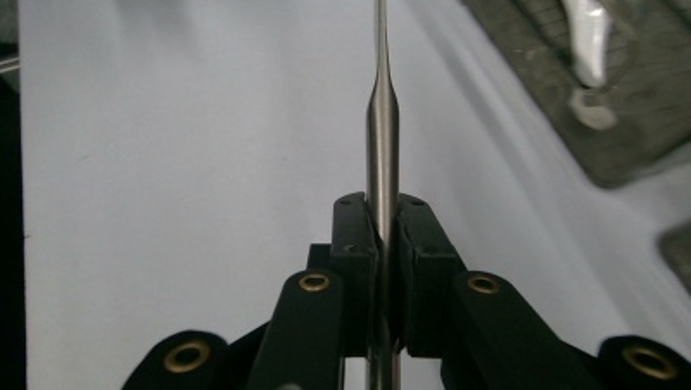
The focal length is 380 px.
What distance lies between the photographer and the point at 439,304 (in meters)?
0.074

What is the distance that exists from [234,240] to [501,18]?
179 mm

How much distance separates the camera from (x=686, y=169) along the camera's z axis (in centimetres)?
18.0

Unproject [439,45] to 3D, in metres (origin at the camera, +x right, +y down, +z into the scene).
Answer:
(0.054, -0.086, 0.216)

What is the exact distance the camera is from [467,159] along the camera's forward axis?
18.6 centimetres

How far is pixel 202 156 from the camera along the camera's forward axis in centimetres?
19.2

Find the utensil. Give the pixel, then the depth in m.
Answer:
(382, 118), 0.097 m

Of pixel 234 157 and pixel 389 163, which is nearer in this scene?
pixel 389 163

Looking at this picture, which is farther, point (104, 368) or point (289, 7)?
point (289, 7)

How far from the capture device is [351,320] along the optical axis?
0.244 feet

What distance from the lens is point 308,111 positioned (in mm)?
201

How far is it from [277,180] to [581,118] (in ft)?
0.473

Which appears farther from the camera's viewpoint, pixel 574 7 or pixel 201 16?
pixel 201 16

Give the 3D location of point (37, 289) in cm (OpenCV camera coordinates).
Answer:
(-14.0, 4.3, 16.6)

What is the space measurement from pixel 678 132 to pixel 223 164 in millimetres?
189

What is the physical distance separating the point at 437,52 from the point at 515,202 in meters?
0.097

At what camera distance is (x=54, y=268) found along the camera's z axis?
17.0 cm

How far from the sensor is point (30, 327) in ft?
0.524
